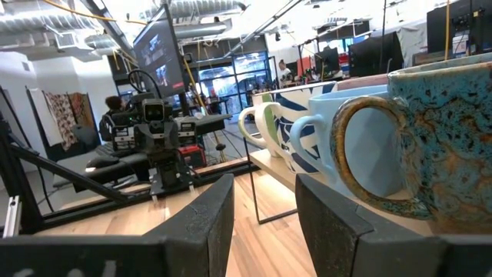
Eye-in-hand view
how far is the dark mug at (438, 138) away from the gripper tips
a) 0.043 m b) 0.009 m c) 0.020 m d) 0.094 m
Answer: d
